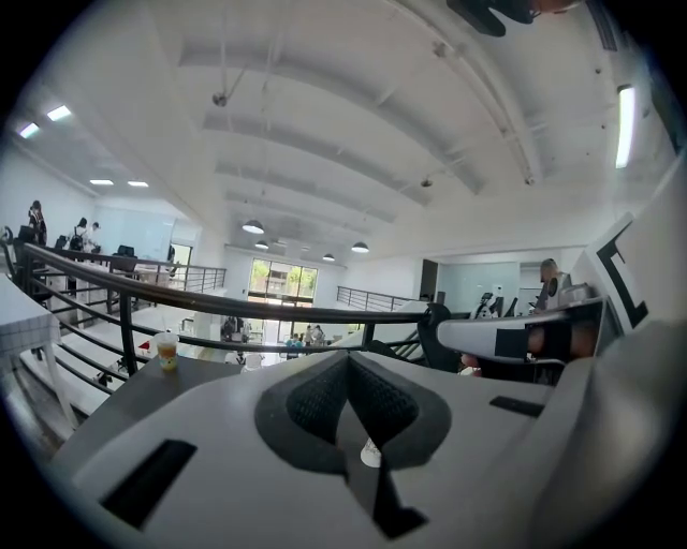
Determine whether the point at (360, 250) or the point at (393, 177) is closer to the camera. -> Looks like the point at (393, 177).
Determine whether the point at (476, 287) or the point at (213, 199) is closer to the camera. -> Looks like the point at (213, 199).
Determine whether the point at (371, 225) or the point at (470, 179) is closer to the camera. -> Looks like the point at (470, 179).
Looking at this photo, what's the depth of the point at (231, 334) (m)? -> That's 5.87 meters.
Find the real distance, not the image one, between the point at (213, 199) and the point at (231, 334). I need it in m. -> Looks like 5.31 meters.
